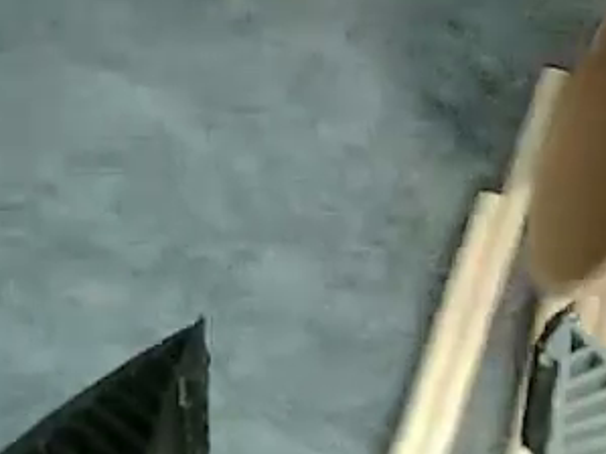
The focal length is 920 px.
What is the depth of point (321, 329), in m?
0.20
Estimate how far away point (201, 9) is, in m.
0.19
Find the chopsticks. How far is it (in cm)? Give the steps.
Pixel: (422, 438)
Edges: (413, 378), (469, 396)
Span in the image = sqrt((469 - 413)^2 + (396 - 378)^2) = 59 px
Real span ≈ 1.2 cm
Distance from the camera = focal length * real span / span in the image = 920 * 1.2 / 59 = 18.7 cm
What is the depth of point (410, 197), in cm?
19.2
